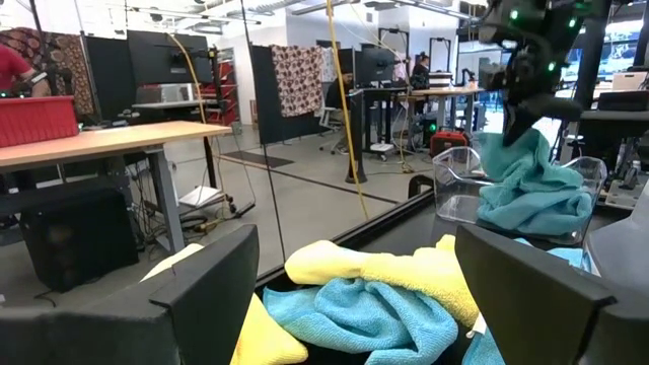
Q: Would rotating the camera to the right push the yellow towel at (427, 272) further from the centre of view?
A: no
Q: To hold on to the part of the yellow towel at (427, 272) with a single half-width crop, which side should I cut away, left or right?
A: left
